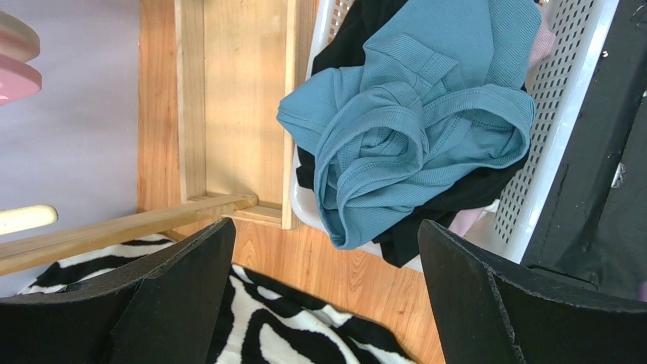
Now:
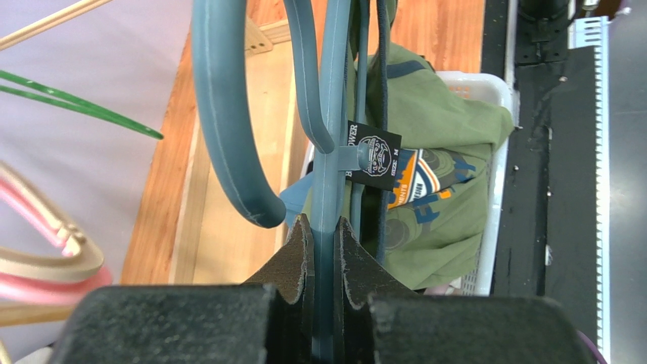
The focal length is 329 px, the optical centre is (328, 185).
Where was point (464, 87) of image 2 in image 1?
out of view
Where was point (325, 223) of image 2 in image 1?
moved
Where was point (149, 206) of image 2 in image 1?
[148, 100]
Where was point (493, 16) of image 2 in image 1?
out of view
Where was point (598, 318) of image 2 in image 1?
out of view
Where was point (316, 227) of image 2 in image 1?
moved
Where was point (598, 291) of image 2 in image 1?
out of view
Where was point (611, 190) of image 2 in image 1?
out of view
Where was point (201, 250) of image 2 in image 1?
[210, 150]
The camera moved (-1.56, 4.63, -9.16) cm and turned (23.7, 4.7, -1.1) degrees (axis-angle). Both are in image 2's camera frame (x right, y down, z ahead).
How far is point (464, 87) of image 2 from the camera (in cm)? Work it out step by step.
Same point in image 1: out of view, so can't triangulate
Depth: about 44.7 cm
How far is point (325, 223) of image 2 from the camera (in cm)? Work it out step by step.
Same point in image 1: it moved, so can't triangulate
Depth: about 12.2 cm
